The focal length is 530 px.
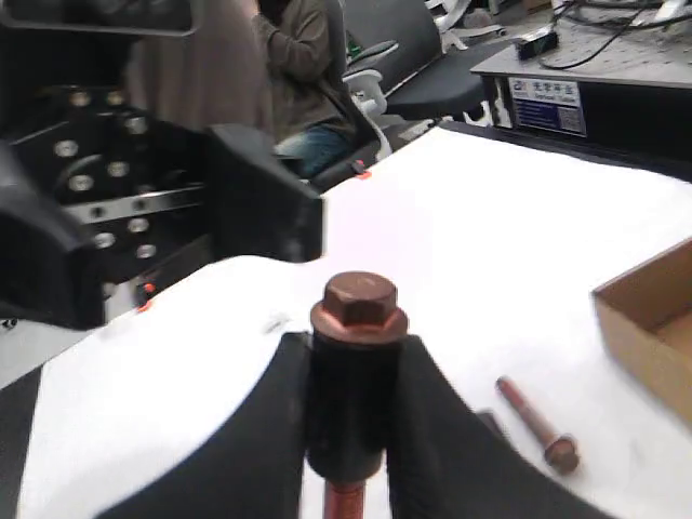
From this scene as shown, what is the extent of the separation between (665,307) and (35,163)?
1.136 ft

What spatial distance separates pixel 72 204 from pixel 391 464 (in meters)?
0.143

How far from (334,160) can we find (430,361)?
1.488 meters

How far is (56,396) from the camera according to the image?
0.575 metres

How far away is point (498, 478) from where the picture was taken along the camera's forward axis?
0.068 m

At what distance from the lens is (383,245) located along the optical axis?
0.549 metres

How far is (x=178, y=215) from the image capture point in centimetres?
20.7

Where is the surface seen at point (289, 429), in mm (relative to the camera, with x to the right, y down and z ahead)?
(-9, 29, 80)

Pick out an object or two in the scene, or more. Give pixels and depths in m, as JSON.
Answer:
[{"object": "bolt", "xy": [359, 308], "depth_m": 0.101}]

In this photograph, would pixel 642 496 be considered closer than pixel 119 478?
Yes

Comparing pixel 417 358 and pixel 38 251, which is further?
pixel 38 251

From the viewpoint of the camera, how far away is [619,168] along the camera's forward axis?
0.491 metres

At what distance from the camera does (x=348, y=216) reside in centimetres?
63.8

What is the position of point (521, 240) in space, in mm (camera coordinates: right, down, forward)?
(147, 4, 461)

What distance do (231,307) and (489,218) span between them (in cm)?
28.5

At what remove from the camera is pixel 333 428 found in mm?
104

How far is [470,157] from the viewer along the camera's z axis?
633 mm

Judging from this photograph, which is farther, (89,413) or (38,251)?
(89,413)
